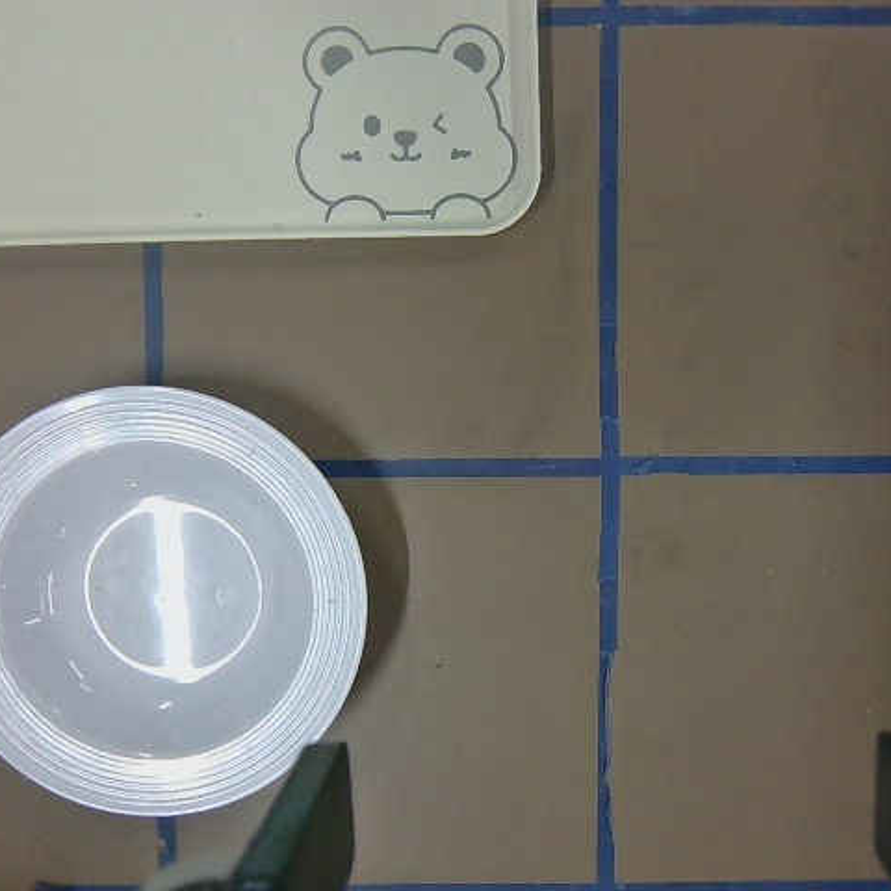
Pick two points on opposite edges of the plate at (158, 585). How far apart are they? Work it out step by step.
Actual span: about 22.4 cm
Opposite edges: (155, 388), (155, 813)
Apparent span = 813 - 388 = 425 px
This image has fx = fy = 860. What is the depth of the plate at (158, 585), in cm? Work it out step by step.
Distance from the camera = focal length * actual span / apparent span = 860 * 22.4 / 425 = 45.3 cm
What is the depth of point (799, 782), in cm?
48.6
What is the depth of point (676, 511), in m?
0.47
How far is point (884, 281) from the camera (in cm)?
46.8
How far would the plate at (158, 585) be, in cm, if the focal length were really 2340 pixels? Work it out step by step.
Distance from the camera = focal length * actual span / apparent span = 2340 * 22.4 / 425 = 123.3 cm
